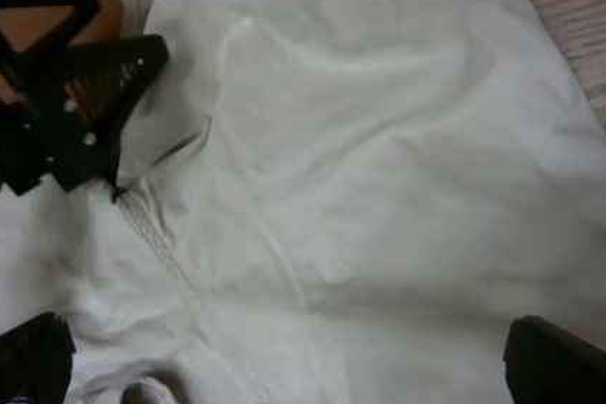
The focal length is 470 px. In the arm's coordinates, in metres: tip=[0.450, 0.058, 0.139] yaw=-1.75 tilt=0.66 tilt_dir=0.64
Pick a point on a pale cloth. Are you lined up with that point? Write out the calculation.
Pale cloth: at (396, 202)
Spot straight below the gripper: (438, 245)
Error right in the picture ≈ -0.021 m
Error up in the picture ≈ 0.020 m
Picture right, in the arm's axes = (cos(yaw), sin(yaw)) = (cos(-1.75), sin(-1.75)) = (-0.178, -0.984)
Picture up, in the arm's axes = (-sin(yaw), cos(yaw)) = (0.984, -0.178)
Move = error right × picture right + error up × picture up = -0.021 × (-0.178, -0.984) + 0.020 × (0.984, -0.178) = (0.023, 0.017) m
Goal = tip + move = (0.450, 0.058) + (0.023, 0.017) = (0.473, 0.075) m
Length of the move = √(0.023² + 0.017²) = 0.029 m
Lined up (within 0.02 m)? 0.029 ≥ 0.02, so no
